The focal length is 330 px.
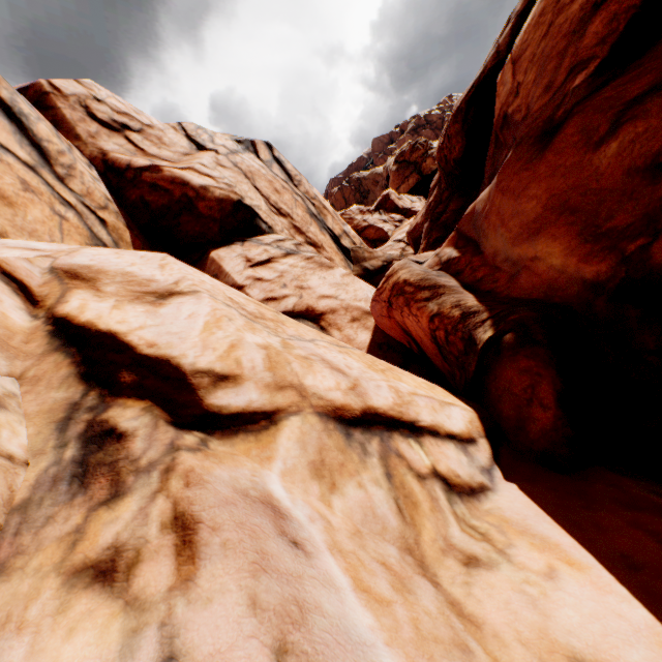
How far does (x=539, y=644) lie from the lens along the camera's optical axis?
2.32 metres

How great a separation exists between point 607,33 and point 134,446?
27.6 feet

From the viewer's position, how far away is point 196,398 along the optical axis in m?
4.16

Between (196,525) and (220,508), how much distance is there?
0.20 m

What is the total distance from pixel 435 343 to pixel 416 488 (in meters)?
4.11

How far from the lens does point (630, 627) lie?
234 centimetres

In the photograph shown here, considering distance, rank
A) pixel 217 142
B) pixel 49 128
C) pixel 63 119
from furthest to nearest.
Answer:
pixel 217 142, pixel 63 119, pixel 49 128

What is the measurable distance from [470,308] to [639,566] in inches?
173

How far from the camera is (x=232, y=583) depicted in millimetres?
2100

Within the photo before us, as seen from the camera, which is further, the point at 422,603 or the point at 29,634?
the point at 422,603

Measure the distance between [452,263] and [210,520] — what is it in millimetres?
7413

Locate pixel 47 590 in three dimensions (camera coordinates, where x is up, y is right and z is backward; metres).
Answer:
(-1.77, -1.94, -2.27)

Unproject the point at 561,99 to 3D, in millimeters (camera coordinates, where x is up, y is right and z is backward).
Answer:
(3806, 3789, -5449)

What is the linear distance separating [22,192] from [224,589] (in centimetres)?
1068

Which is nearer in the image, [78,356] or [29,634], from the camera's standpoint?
[29,634]

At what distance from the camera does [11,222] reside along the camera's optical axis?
7.67m

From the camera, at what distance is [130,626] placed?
6.54ft

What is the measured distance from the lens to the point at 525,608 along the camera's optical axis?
2.59 metres

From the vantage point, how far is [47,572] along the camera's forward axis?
2.37m

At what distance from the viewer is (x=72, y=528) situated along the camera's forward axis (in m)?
2.65

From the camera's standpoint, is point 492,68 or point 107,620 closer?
point 107,620

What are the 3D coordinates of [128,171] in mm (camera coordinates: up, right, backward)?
(6360, -8047, -13172)

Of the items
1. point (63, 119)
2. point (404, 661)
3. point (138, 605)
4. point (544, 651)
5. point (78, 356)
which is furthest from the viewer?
point (63, 119)
